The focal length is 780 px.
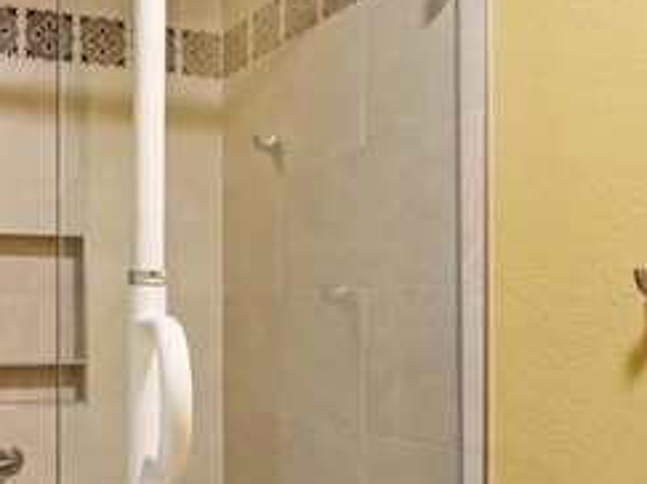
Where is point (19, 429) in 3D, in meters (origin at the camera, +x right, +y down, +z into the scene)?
(-0.74, 0.46, 1.79)

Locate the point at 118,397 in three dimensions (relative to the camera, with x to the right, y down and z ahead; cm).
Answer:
(-28, 21, 101)

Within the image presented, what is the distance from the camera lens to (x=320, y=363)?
4.50 ft

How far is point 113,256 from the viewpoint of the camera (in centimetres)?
104

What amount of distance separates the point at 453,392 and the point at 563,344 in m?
0.23

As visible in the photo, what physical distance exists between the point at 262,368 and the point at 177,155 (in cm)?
39

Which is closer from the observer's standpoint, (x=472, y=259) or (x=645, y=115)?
(x=645, y=115)

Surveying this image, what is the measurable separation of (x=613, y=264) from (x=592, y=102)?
9.3 inches

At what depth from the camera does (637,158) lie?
3.74 feet

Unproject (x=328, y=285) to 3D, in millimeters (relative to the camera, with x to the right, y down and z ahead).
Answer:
(1, 79, 1378)

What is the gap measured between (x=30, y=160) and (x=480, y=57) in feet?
3.56

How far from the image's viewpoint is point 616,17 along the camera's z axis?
1185 millimetres

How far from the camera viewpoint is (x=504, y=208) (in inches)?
53.1

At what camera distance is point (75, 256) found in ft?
3.52

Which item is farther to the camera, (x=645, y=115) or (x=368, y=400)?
(x=368, y=400)

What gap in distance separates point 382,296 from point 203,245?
1.17 feet

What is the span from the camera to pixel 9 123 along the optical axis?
1840 millimetres

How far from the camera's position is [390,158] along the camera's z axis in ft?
4.65

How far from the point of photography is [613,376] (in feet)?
3.78

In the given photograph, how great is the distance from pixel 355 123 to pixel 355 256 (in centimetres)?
23
